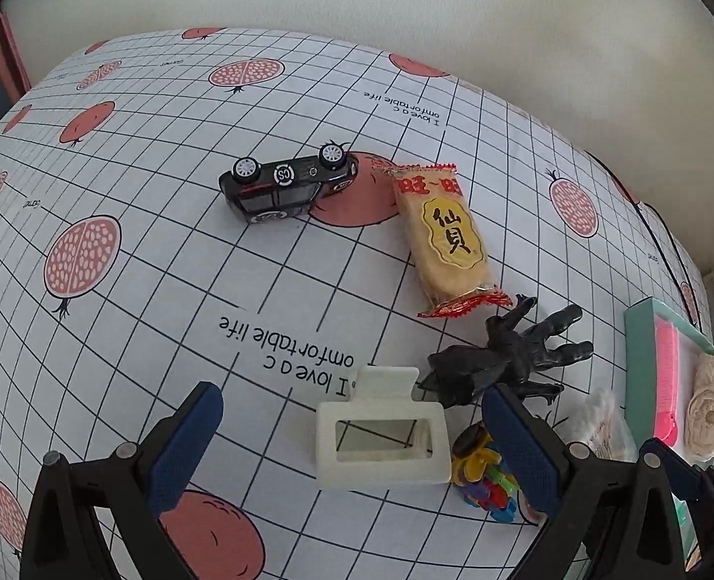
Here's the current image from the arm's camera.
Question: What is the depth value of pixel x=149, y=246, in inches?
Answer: 5.8 in

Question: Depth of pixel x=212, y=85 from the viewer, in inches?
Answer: 8.3 in

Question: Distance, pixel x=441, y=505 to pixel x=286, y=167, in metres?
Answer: 0.183 m

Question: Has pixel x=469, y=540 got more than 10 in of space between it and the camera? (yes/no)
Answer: no

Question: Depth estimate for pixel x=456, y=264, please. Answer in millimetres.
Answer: 139 mm

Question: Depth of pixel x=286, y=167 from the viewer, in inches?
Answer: 5.5 in

